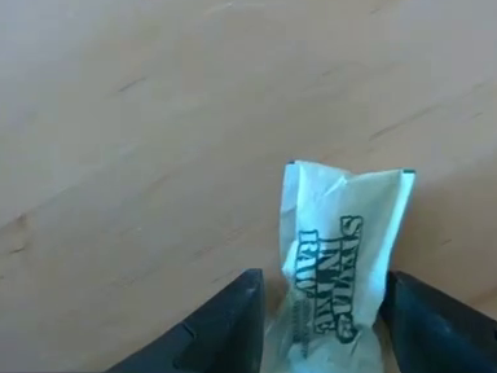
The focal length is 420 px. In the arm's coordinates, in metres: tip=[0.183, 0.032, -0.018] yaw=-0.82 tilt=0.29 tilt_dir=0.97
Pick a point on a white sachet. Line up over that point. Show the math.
White sachet: pixel (342, 209)
Where the gripper would land: (328, 288)
Offset right in the image ≈ 0.002 m
Offset up in the image ≈ 0.023 m
Image right, in the arm's axes = (cos(yaw), sin(yaw)) = (cos(-0.82), sin(-0.82)) = (0.682, -0.731)
Image up, in the arm's axes = (-sin(yaw), cos(yaw)) = (0.731, 0.682)
Move = offset right * image right + offset up * image up = 0.002 * (0.682, -0.731) + 0.023 * (0.731, 0.682) = (0.018, 0.014) m
Target = tip + move = (0.183, 0.032) + (0.018, 0.014) = (0.201, 0.046) m
Length of the move = sqrt(0.018^2 + 0.014^2) = 0.023 m
Lined up to begin with (within 0.02 m)? 0.023 >= 0.02, so no
